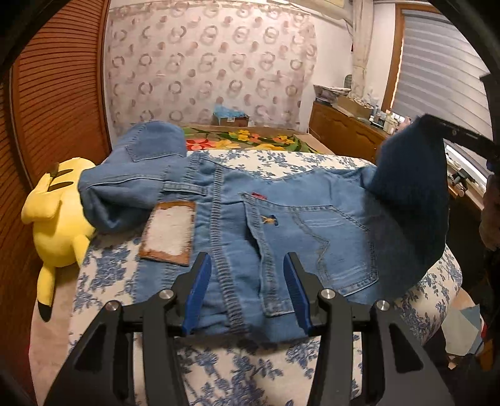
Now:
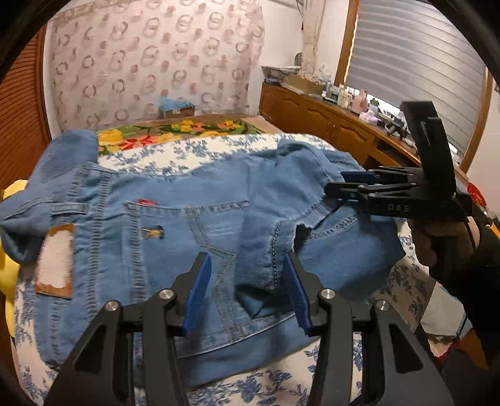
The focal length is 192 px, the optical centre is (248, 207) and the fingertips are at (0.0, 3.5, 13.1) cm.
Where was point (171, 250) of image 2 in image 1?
[284, 235]
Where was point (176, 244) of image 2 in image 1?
[287, 231]
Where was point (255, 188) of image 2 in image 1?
[336, 198]
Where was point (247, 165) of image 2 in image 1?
[328, 180]
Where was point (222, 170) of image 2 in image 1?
[308, 180]
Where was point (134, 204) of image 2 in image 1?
[249, 195]
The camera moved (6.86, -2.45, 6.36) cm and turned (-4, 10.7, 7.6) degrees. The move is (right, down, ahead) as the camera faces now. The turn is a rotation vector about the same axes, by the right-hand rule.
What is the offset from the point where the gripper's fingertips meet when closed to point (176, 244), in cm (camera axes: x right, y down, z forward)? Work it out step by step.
In image 1: (287, 231)
Lens distortion: too large to triangulate
Estimated depth ≈ 15.5 cm
Right of the camera ≈ -6.2 cm
Down from the camera ≈ 3.2 cm
Offset = (right, down, depth) - fingertips = (-6.2, 3.2, 15.5) - (0.0, 3.5, 13.1) = (-6.2, -0.3, 2.4) cm
If I closed now, would that point be between the fingertips? no
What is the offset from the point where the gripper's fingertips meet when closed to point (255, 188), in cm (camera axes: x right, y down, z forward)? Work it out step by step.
In image 1: (336, 198)
Lens distortion: too large to triangulate
Estimated depth ≈ 22.1 cm
Right of the camera = (x - centre x) * depth / focal length = (255 - 248) * 22.1 / 192 = 0.8 cm
Down from the camera = (y - centre y) * depth / focal length = (188 - 207) * 22.1 / 192 = -2.2 cm
Offset = (right, down, depth) - fingertips = (0.8, -2.2, 22.1) - (0.0, 3.5, 13.1) = (0.8, -5.7, 9.0) cm
If I closed now, would that point be between the fingertips? no
